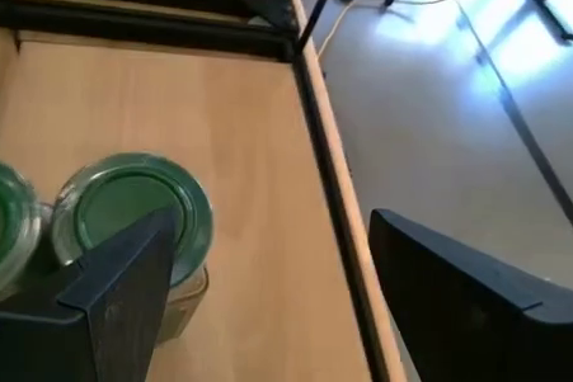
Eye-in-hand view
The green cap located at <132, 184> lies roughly 4.4 cm from the fingertips.
